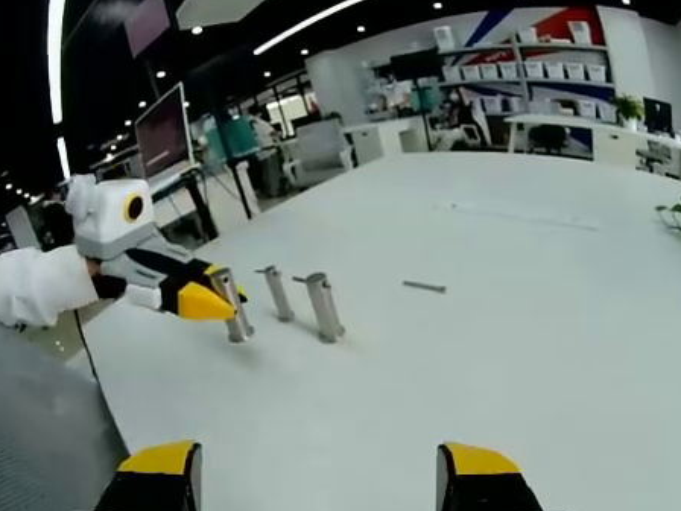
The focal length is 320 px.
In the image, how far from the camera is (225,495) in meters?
0.161

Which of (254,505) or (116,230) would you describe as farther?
(116,230)

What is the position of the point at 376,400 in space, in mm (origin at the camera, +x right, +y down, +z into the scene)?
(28, 105, 220)

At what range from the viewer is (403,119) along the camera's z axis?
3.721 m

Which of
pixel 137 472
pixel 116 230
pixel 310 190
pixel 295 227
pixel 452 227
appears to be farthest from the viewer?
pixel 310 190

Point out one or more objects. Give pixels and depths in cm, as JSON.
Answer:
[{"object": "loose cotter pin", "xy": [423, 288], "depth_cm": 34.5}, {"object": "side pin", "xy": [278, 294], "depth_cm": 33.1}, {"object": "gripped pin", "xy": [239, 327], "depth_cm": 26.5}]

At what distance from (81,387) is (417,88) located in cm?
419.0

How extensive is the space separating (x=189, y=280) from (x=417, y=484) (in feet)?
0.762

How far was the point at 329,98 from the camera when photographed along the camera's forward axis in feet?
17.514

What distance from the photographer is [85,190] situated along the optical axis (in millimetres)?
216

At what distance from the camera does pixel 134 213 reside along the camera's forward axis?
0.251m

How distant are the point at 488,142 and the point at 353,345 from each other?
15.979ft

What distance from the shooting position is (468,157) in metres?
0.951

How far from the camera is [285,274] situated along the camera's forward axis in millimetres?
453

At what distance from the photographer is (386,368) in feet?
0.814

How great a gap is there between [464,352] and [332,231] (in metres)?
0.364

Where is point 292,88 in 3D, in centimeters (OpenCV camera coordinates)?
(-79.0, -315.8, 547.9)

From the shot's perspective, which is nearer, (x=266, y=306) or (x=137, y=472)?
(x=137, y=472)
